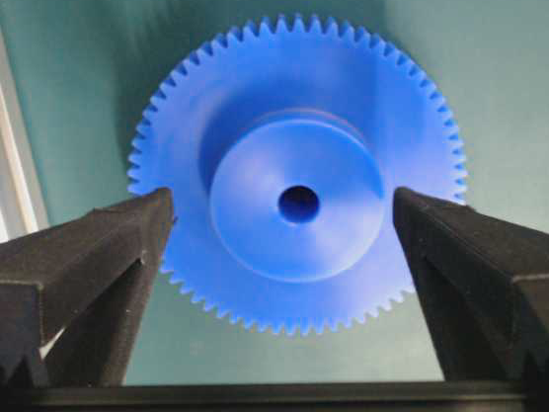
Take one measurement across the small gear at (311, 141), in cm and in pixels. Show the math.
Physical size ≈ 10.0 cm
Opposite edges: (215, 311), (372, 34)
Size in the image = sqrt((372 - 215)^2 + (311 - 34)^2) = 318 px
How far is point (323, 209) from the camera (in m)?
0.183
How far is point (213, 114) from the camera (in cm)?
18.1
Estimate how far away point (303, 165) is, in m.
0.178
